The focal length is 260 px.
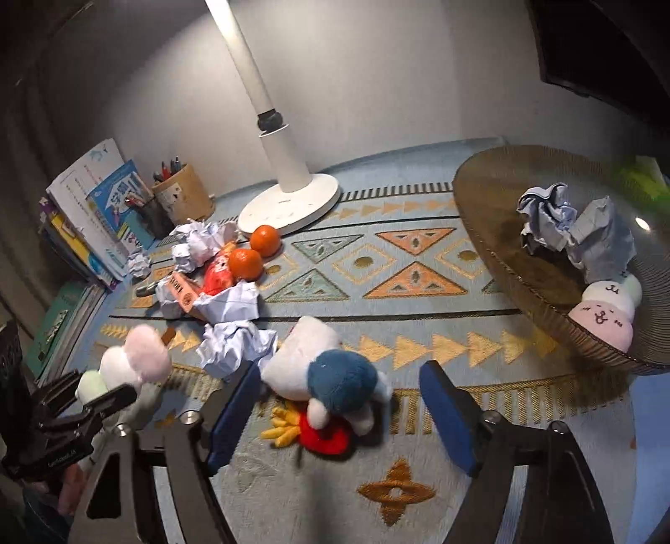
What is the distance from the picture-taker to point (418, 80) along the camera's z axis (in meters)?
0.259

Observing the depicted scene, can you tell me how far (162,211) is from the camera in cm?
45.3

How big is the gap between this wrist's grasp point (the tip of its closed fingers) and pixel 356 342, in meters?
0.064

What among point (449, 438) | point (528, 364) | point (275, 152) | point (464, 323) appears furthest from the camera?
point (275, 152)

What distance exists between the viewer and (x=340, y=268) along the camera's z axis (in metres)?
0.250

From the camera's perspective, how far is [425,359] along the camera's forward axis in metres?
0.167

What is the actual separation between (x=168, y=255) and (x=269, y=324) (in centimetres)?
33.7

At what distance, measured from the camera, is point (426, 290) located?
0.672ft

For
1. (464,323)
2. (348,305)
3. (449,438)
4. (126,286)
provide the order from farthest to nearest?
(126,286)
(348,305)
(464,323)
(449,438)

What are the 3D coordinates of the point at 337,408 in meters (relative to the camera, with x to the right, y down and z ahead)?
(0.000, 0.060, 0.128)

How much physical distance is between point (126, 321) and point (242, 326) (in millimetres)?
308

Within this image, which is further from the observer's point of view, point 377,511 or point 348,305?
point 348,305

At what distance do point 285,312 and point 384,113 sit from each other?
1.062 ft

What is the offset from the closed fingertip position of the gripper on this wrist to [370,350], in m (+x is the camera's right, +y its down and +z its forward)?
(0.023, 0.003, 0.055)

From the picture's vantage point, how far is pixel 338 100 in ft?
1.011

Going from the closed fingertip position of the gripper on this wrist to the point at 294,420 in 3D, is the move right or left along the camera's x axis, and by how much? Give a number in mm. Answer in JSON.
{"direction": "left", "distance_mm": 30}

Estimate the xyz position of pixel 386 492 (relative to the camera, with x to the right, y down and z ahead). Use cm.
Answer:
(2.8, 11.5, 11.7)

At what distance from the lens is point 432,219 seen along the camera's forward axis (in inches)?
10.33

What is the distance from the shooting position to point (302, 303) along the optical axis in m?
0.234

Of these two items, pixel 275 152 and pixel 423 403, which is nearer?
pixel 423 403

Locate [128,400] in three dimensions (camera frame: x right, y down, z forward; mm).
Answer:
(-171, 85, 146)

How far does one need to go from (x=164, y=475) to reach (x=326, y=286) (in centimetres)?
23.7

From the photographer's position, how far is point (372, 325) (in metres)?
0.198

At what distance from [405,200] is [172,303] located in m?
0.304

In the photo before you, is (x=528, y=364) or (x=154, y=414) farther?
(x=154, y=414)

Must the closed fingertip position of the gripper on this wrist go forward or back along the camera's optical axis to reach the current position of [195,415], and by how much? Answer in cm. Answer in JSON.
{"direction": "back", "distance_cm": 6.0}

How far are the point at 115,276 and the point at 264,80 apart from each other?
501 mm
